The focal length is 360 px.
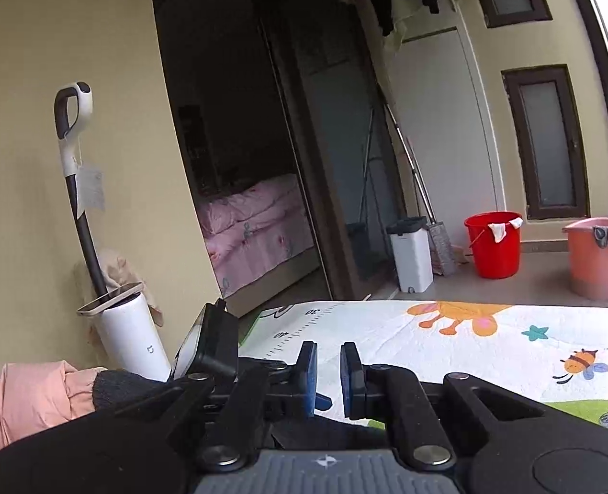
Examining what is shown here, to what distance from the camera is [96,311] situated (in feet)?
1.979

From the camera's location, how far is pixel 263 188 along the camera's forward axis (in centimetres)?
214.7

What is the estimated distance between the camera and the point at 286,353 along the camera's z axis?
59.6cm

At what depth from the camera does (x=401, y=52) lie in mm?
2078

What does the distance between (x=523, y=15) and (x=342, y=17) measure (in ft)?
3.987

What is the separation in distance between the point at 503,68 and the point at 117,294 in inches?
90.35

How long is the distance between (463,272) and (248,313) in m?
1.344

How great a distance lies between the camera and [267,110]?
2879mm

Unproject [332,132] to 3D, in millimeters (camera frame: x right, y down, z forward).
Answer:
(175, -749, 2250)

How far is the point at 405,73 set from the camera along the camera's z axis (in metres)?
2.118

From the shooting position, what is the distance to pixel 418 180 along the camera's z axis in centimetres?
221.7

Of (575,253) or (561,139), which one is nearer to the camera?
(575,253)

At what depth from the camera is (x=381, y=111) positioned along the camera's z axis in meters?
2.292

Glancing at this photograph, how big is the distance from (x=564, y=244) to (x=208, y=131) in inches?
116.12

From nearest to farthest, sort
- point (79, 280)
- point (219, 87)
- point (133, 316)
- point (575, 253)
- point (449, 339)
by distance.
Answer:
point (449, 339) → point (133, 316) → point (79, 280) → point (575, 253) → point (219, 87)

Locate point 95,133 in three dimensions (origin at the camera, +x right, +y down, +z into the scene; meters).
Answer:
(-0.569, -0.313, 0.820)

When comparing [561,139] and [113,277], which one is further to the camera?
[561,139]

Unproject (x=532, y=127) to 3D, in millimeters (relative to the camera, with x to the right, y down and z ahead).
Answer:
(1396, -764, 1798)

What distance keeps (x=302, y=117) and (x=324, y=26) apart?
977 mm

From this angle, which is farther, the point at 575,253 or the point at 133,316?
the point at 575,253

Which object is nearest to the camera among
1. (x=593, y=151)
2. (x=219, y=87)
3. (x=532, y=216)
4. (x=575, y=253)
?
(x=575, y=253)

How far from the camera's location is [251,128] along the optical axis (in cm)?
302.0

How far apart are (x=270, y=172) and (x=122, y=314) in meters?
2.504
